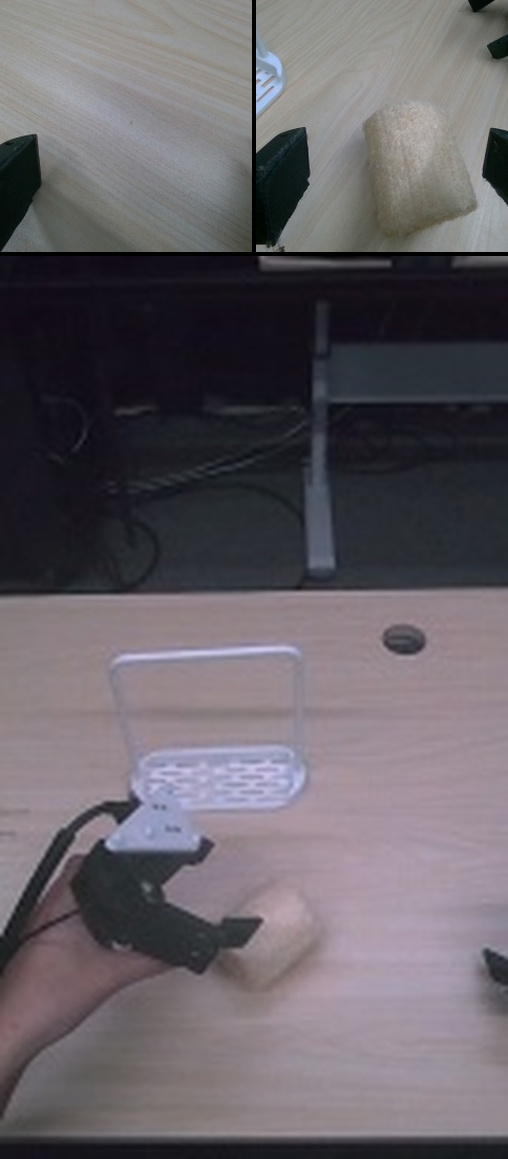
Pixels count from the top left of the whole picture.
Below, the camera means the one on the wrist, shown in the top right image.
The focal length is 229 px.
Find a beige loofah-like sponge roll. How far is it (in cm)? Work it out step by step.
Pixel: (417, 166)
Edges: (395, 103), (431, 225)
Span in pixels = sqrt((431 - 395)^2 + (225 - 103)^2) = 127 px
Actual span: about 7.4 cm
Distance = focal length * actual span / span in pixels = 229 * 7.4 / 127 = 13.3 cm
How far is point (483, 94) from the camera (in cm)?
23.8
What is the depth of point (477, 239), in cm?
16.4
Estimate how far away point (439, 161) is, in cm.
13.0
